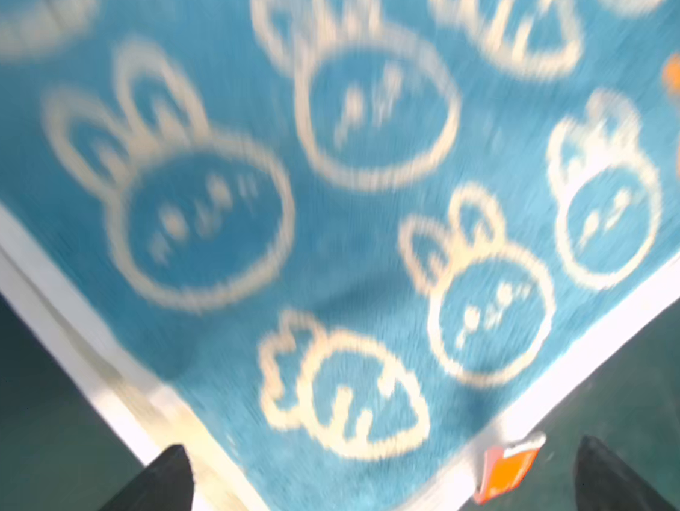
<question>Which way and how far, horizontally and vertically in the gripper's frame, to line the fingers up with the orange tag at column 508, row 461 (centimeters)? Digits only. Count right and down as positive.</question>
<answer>5.2, 7.1</answer>
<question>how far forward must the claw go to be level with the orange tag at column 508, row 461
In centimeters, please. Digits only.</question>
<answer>3.9</answer>
